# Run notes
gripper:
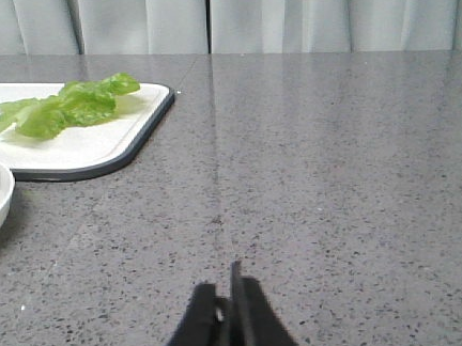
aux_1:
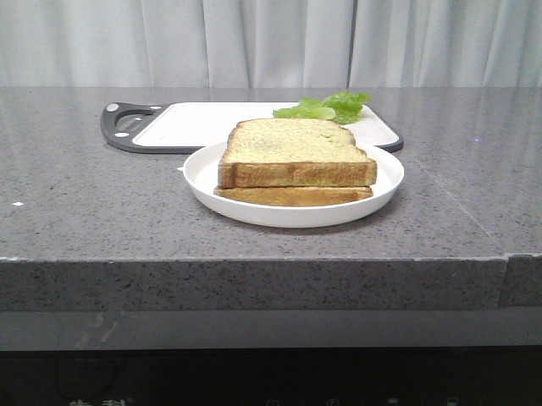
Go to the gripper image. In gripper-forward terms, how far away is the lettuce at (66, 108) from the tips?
37.8 centimetres

